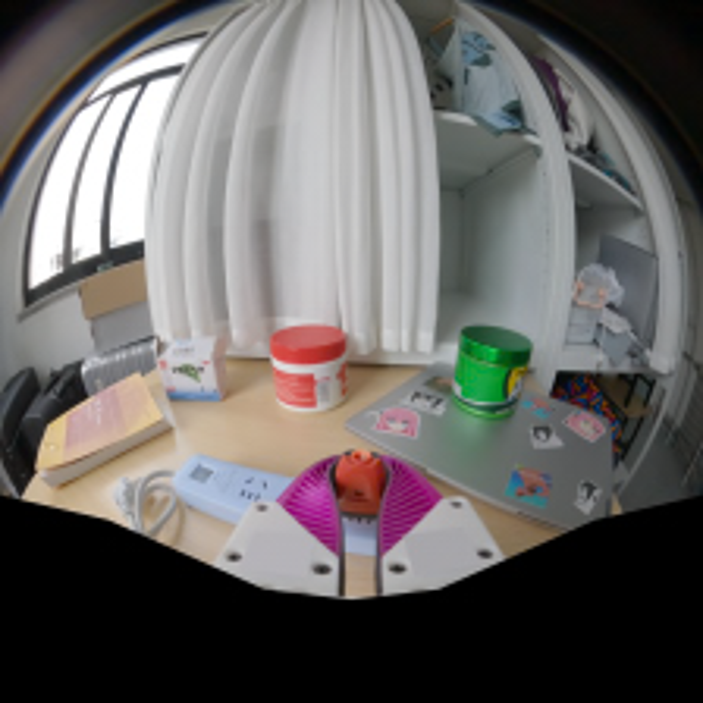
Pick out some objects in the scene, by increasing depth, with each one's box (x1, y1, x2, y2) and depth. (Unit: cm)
1. white power strip: [173, 455, 292, 524]; 17.6 cm
2. silver laptop: [345, 364, 612, 530]; 20.1 cm
3. green jar: [452, 326, 534, 417]; 26.0 cm
4. white jar with red lid: [270, 323, 348, 411]; 30.4 cm
5. small white box: [157, 336, 226, 402]; 32.9 cm

